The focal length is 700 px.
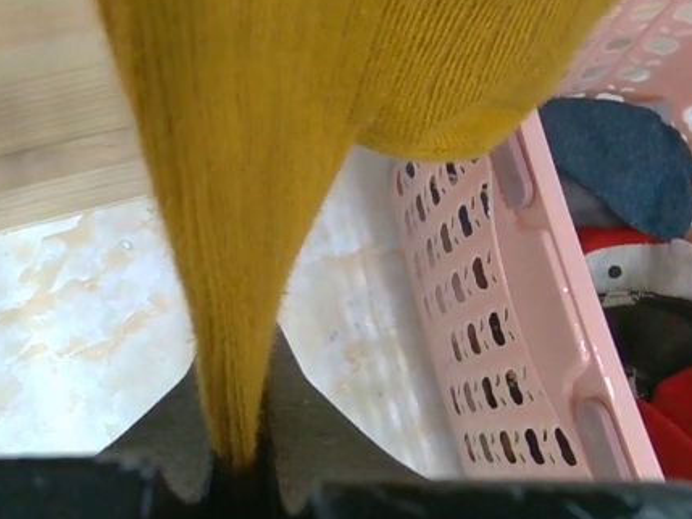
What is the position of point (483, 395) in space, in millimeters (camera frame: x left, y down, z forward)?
(-55, 56, 298)

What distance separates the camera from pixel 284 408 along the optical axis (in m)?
0.096

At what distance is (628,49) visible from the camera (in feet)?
1.181

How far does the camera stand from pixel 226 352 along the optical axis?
8.3cm

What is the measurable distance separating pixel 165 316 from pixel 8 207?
0.300 ft

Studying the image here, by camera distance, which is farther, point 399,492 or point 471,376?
point 471,376

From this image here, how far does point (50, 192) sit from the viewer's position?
1.012 feet

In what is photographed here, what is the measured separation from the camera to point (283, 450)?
8.1cm

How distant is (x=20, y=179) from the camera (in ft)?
0.953

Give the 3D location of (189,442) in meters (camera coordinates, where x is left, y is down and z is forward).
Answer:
(0.019, 0.022, 0.082)

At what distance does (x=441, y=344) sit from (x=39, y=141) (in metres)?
0.226

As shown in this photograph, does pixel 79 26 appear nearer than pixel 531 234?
No

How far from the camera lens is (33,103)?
1.140 ft

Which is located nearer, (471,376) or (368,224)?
(471,376)

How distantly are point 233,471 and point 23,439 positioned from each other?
27.4cm

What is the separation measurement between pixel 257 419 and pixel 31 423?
0.871 ft

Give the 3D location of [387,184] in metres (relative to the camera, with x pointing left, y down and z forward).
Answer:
(-0.022, -0.041, 0.390)

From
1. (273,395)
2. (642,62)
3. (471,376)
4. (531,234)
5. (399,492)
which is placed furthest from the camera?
(642,62)

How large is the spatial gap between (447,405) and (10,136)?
25.8 centimetres

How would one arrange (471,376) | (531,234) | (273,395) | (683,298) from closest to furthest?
(273,395), (531,234), (471,376), (683,298)

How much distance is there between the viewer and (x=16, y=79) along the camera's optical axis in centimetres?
34.9

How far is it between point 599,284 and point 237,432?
30.8 cm

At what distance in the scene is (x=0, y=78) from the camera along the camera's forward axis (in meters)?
0.347
